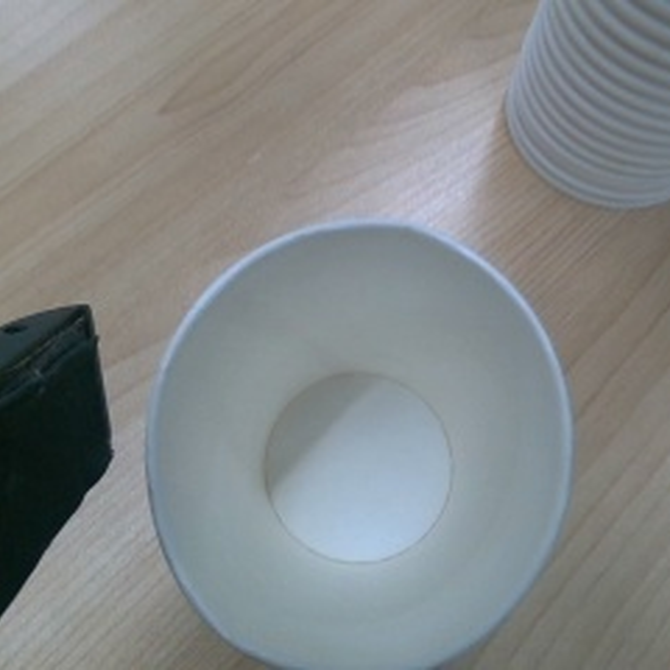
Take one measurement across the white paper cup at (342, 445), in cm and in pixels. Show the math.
Physical size ~ 6.5 cm
Opposite edges: (149, 445), (570, 445)
Size in pixels = 570 - 149 = 421 px
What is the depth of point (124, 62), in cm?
21.6
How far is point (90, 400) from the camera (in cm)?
8.7
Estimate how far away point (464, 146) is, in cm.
20.6
